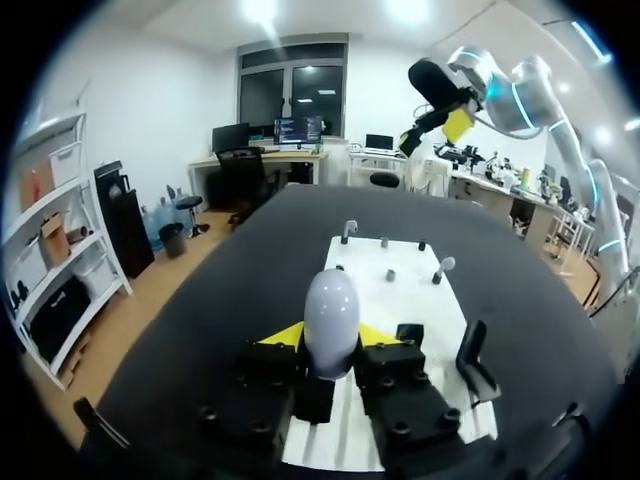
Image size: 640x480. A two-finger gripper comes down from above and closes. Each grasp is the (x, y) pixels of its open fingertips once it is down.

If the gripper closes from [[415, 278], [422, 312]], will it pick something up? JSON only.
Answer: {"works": false, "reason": "misses"}

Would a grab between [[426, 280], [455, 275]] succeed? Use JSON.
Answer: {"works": true}

